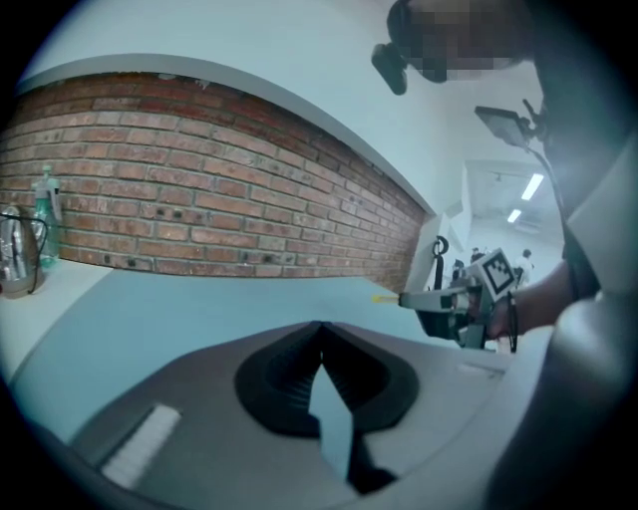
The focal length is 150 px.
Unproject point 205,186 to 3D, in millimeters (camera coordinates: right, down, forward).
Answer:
(-360, -203, 394)

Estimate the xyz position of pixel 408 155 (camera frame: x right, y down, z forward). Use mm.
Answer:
(523, -560, 733)

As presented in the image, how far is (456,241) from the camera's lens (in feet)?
8.908

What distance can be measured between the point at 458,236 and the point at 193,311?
3952 millimetres

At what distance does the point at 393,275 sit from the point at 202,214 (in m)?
1.361

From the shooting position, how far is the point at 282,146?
49.4 centimetres

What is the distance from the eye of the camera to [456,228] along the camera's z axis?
210.8cm

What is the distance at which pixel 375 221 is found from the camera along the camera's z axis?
0.909 meters

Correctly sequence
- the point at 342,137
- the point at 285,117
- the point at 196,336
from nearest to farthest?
the point at 196,336 → the point at 285,117 → the point at 342,137

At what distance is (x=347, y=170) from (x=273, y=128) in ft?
1.274

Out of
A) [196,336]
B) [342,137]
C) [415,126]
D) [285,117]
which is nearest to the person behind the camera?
[196,336]

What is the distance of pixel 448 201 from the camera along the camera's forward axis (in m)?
1.192

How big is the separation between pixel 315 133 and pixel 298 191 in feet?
0.877

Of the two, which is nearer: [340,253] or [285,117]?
[285,117]

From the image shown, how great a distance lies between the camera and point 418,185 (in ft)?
2.873

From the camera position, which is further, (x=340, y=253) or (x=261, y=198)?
(x=340, y=253)

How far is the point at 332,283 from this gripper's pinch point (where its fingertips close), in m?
0.625

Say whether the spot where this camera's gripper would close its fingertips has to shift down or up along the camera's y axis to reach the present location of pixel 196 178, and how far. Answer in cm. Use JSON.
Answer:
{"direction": "up", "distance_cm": 27.8}

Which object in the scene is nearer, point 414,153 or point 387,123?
point 387,123

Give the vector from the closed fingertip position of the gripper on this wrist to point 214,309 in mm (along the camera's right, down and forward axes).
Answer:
(-278, 99, 222)

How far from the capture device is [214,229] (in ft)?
1.453

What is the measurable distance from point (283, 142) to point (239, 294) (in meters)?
0.557

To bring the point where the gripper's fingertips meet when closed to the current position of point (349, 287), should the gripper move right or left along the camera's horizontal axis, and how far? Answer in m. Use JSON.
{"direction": "right", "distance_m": 0.138}

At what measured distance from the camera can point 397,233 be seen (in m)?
1.111

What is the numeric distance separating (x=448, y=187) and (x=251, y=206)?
1791mm

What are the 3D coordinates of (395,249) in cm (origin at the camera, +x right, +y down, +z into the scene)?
(61.0, -0.8, 114.7)

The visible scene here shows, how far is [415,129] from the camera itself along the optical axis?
733 millimetres
